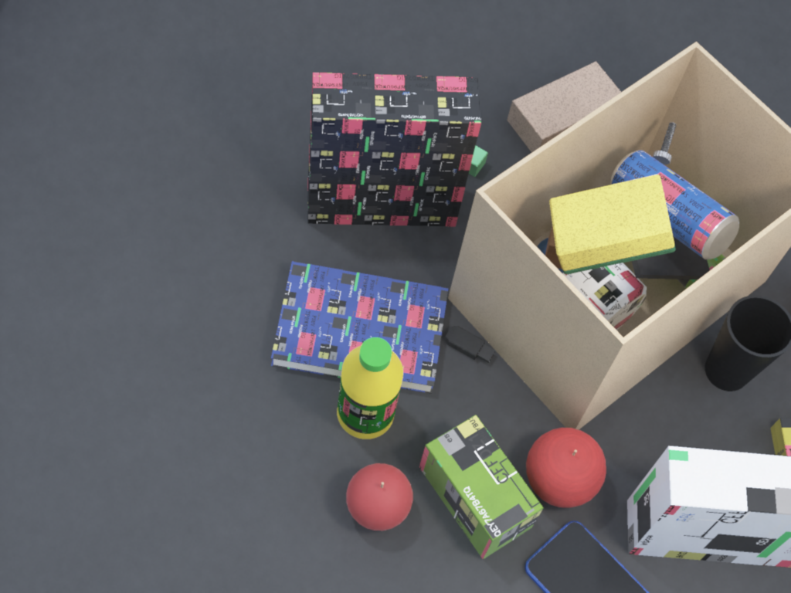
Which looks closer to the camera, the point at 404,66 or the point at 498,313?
the point at 498,313

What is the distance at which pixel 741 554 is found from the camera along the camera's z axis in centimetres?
126.6

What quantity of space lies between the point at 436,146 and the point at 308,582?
449 millimetres

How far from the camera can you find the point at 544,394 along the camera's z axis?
1.342m

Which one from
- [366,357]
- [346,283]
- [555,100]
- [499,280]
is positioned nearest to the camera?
[366,357]

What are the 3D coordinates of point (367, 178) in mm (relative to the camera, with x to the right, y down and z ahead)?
(-30, -123, 1354)

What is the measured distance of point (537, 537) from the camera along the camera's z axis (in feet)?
4.229

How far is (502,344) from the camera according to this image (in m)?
1.358

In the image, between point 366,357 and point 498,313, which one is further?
point 498,313

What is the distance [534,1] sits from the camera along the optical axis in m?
1.608

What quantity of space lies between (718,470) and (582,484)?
140 mm

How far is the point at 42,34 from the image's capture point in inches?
59.90

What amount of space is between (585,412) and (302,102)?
1.651ft

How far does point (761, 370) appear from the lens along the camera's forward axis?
132.4 centimetres

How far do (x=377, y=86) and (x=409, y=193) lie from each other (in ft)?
0.478

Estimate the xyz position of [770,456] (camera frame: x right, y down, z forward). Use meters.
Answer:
(0.342, 0.146, 1.181)

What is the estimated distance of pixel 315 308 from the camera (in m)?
1.363

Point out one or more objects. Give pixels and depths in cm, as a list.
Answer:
- cup (755, 333): 135.8 cm
